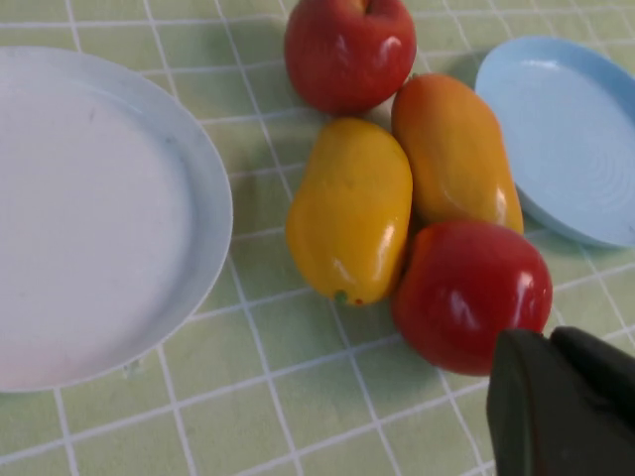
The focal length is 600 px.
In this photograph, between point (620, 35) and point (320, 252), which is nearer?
point (320, 252)

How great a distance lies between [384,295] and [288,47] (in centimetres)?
16.4

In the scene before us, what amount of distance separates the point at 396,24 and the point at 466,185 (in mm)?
102

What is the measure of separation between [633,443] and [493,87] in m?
0.429

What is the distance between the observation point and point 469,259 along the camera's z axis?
0.960ft

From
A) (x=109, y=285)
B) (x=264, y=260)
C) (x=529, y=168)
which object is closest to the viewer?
(x=109, y=285)

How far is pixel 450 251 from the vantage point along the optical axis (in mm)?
299

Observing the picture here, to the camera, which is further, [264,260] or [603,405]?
[264,260]

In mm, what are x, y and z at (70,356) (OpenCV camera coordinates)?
(-112, 49, 280)

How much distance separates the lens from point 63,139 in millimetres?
330

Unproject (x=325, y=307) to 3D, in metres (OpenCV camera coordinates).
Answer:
(0.007, 0.032, 0.335)

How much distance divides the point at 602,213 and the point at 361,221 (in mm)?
224

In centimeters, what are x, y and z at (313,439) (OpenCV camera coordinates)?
(-0.1, 9.4, 30.1)

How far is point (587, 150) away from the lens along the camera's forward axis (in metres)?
0.465

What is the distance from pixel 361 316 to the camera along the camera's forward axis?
339mm

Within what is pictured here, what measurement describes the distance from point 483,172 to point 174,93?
19.1 cm

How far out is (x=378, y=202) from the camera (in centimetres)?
31.7

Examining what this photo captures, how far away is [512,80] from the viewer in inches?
18.69

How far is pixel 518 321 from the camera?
28.3cm

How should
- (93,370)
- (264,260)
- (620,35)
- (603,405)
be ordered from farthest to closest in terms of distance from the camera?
(620,35), (264,260), (93,370), (603,405)

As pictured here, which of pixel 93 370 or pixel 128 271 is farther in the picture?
pixel 128 271

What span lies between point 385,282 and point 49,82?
0.217 meters

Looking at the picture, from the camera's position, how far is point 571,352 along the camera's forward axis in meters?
0.099
